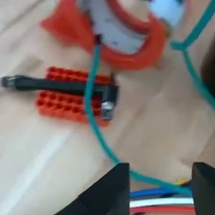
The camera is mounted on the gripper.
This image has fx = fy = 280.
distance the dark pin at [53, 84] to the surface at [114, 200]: 7.5 in
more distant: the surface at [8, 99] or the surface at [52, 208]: the surface at [8, 99]
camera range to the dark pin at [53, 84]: 9.8 in
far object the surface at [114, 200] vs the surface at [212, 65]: the surface at [212, 65]
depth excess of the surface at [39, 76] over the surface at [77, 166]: 1.9 in
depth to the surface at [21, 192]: 8.5 in
